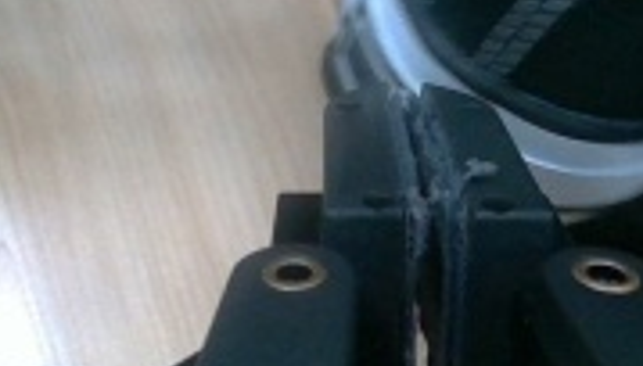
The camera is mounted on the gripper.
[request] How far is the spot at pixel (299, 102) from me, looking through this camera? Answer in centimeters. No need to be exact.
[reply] approximately 37 cm
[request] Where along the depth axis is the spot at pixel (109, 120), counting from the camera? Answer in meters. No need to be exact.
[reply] approximately 0.35 m
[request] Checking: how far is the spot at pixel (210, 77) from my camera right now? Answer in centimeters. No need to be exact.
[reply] approximately 37 cm
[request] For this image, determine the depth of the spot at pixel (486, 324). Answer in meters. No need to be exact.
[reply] approximately 0.08 m
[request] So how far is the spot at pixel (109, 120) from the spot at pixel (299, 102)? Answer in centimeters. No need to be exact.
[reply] approximately 9 cm
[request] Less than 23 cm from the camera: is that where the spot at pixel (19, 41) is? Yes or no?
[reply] no
